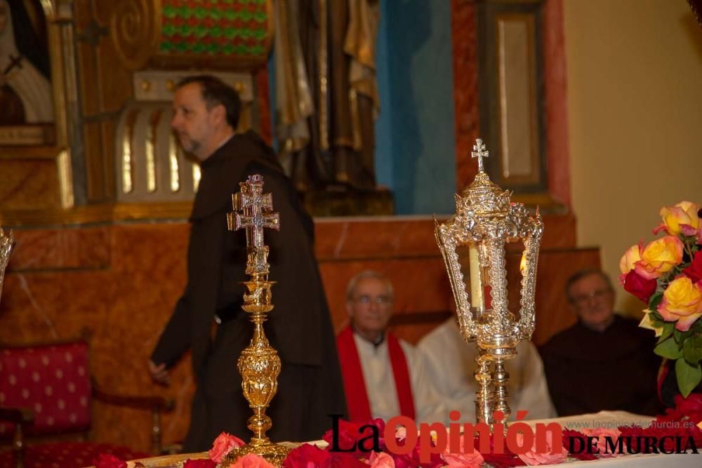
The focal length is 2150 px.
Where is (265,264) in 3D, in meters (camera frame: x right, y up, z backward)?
(-0.19, -0.07, -4.71)

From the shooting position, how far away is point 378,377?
1101 centimetres

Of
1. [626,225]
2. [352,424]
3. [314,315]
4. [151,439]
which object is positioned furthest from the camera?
[626,225]

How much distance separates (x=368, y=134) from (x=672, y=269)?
830cm

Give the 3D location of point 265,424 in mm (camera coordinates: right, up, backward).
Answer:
(-188, -421, -4732)

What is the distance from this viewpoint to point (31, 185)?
1204 cm

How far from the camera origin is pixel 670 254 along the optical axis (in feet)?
18.1

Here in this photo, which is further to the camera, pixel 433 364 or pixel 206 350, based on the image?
pixel 433 364

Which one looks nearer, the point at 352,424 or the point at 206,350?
the point at 352,424

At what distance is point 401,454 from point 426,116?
947 centimetres

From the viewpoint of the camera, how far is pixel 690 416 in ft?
17.5

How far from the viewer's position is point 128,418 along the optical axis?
1096 centimetres

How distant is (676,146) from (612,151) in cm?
39

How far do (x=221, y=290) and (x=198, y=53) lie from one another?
11.1 ft

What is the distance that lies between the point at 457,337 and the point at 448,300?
75 cm

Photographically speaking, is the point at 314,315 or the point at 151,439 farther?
the point at 151,439

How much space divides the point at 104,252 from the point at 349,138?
109 inches

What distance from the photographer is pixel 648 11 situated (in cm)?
1312

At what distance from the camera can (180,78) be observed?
11557mm

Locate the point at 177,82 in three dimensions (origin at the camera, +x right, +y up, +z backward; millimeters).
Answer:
(-933, 814, -11526)

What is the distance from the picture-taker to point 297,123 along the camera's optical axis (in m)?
13.2

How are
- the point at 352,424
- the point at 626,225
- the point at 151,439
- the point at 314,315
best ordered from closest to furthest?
the point at 352,424
the point at 314,315
the point at 151,439
the point at 626,225

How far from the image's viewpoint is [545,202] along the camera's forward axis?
42.8 ft
